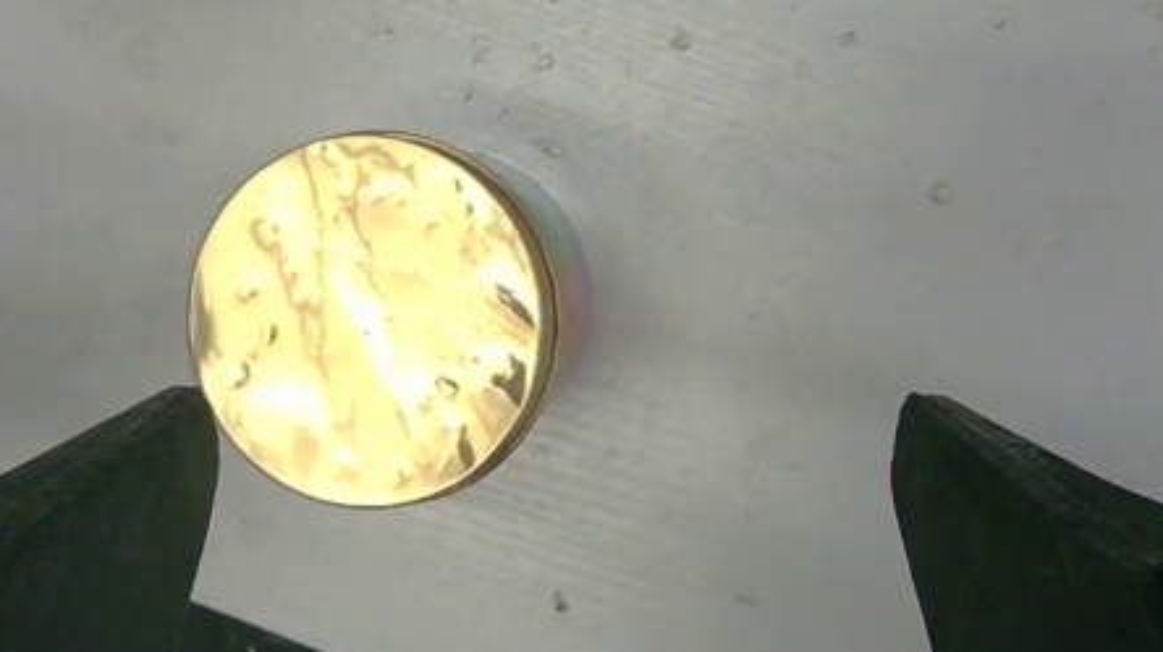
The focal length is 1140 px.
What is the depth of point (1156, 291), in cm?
28.7
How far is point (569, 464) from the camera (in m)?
0.311
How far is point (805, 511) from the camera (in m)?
0.302
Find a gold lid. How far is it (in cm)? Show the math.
Position in the image: (370, 299)
Opposite edges: (373, 134), (373, 506)
Span in the image = 506 − 134 = 372 px
Real span ≈ 8.1 cm
Distance from the camera = focal length × real span ÷ span in the image = 1140 × 8.1 ÷ 372 = 24.8 cm
